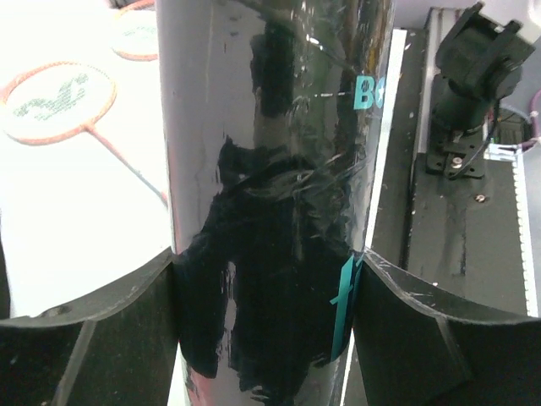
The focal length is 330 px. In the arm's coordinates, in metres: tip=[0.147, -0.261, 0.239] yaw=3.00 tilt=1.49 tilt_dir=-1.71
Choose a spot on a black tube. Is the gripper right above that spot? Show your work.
Black tube: pixel (270, 153)
Going straight down, the gripper lands at: (269, 244)
Gap right in the picture ~ 0.009 m
Gap up in the picture ~ -0.013 m (as if seen from straight overhead; perspective puts the point's pixel above the landing spot)
Picture right, in the arm's axes = (cos(yaw), sin(yaw)) = (cos(3.00), sin(3.00)) = (-0.990, 0.141)
Picture up, in the arm's axes = (-sin(yaw), cos(yaw)) = (-0.141, -0.990)
Move = gap right * picture right + gap up * picture up = 0.009 * (-0.990, 0.141) + (-0.013) * (-0.141, -0.990) = (-0.007, 0.014) m
New position = tip + move = (0.147, -0.261) + (-0.007, 0.014) = (0.140, -0.247) m
Length of the move = sqrt((-0.007)**2 + 0.014**2) = 0.016 m
Lined up (within 0.02 m)? 0.016 < 0.02, so yes
